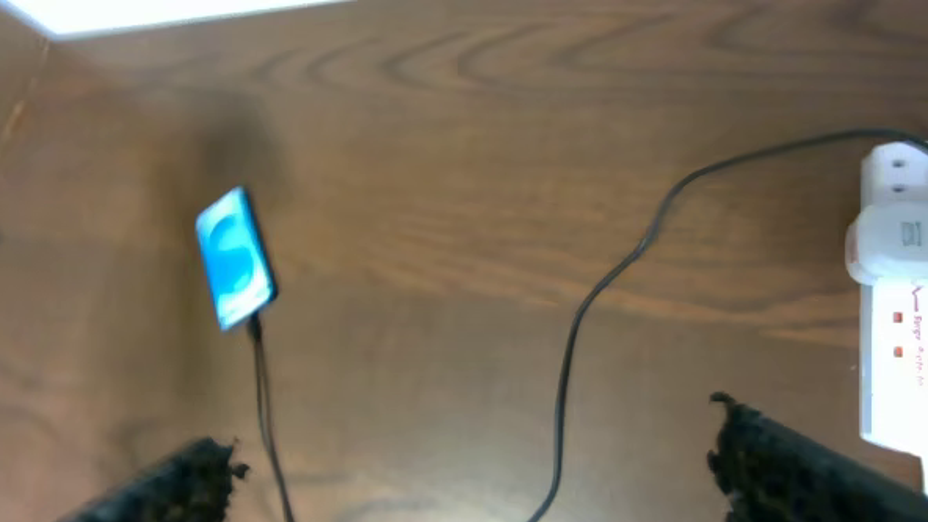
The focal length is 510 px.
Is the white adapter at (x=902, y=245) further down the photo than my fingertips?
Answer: No.
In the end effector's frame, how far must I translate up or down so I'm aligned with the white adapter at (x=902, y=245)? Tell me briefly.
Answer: The gripper should go 3.7cm down.
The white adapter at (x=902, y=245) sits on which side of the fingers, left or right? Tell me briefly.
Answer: Right, that's it.
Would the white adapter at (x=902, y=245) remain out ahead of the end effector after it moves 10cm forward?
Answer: yes
